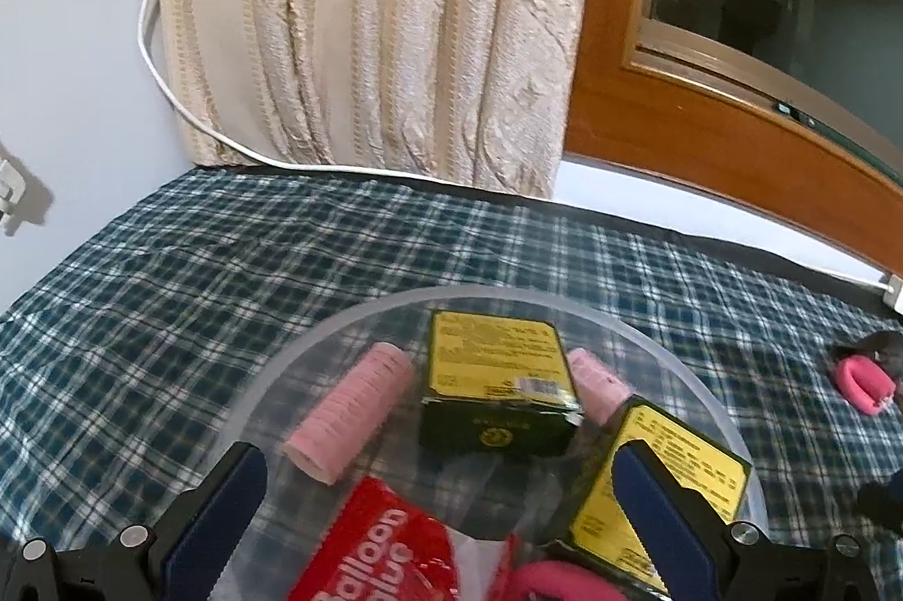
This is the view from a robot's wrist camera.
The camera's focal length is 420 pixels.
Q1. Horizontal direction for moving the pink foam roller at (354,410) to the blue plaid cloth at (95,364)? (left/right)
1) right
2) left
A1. 2)

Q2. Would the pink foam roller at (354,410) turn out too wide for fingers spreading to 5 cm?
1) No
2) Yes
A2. 1)

